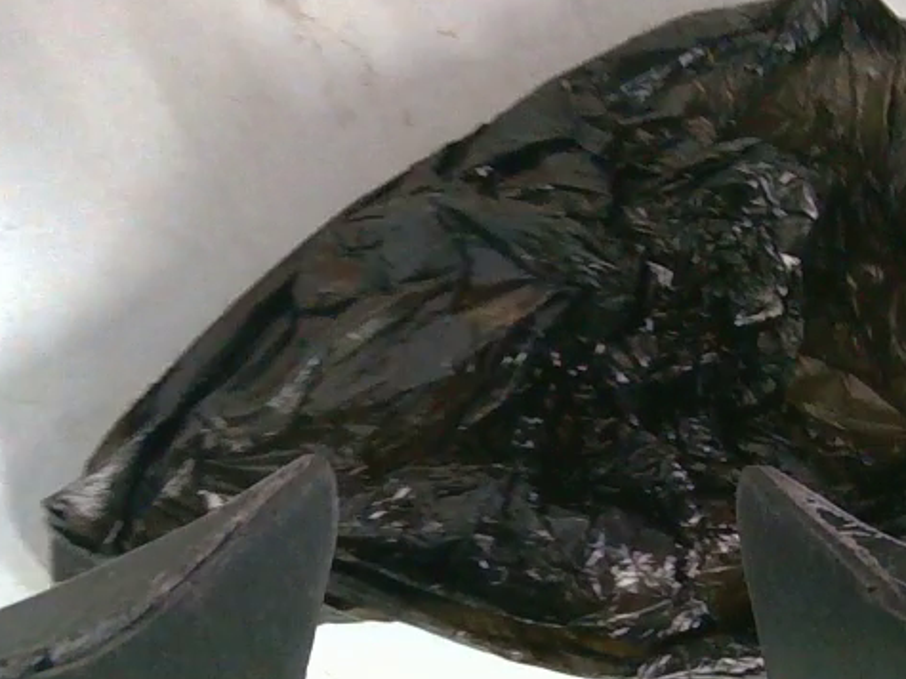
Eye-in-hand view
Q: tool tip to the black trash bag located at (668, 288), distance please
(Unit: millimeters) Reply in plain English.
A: Around 129 mm to the black trash bag located at (668, 288).
